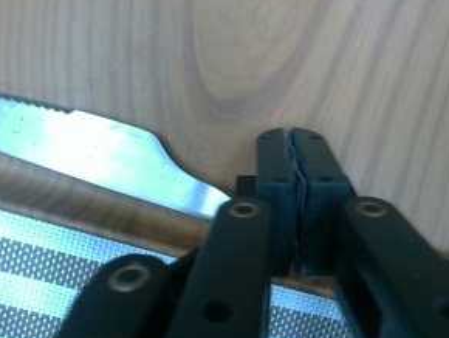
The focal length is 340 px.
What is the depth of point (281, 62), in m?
0.11
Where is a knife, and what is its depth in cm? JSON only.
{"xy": [82, 144], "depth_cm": 10.7}
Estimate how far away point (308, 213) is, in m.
0.08
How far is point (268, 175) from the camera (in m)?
0.08
